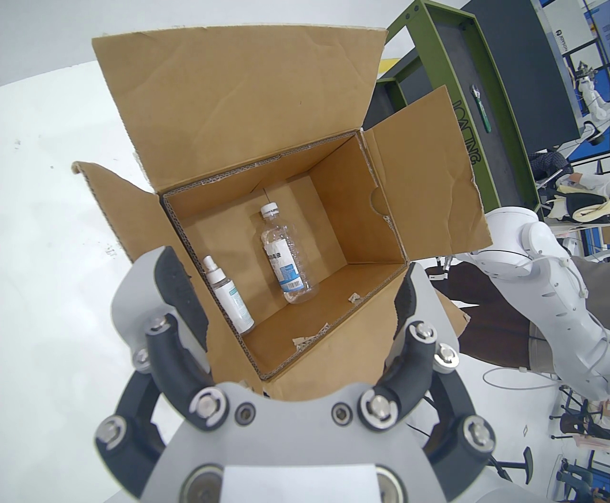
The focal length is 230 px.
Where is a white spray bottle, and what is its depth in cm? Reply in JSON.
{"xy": [228, 295], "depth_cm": 35.8}
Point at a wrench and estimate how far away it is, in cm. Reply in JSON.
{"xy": [481, 107], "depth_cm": 66.3}
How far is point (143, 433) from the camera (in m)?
0.067
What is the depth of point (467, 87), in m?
0.644
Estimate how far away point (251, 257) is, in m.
0.419
